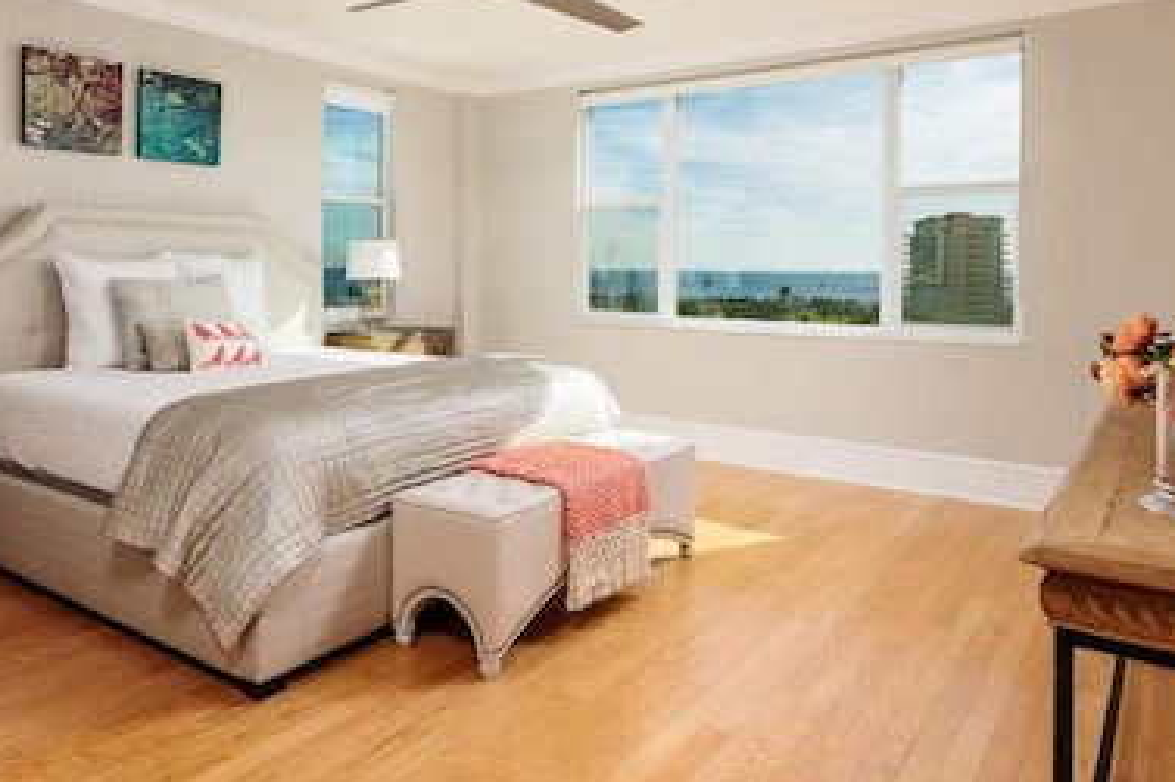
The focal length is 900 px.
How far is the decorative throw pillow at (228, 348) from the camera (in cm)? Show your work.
Edge pixels: (186, 345), (260, 345)
Actual size ~ 32.6 cm
Apparent size = 260 - 186 = 74 px
Depth = focal length * actual size / apparent size = 900 * 32.6 / 74 = 396.5 cm
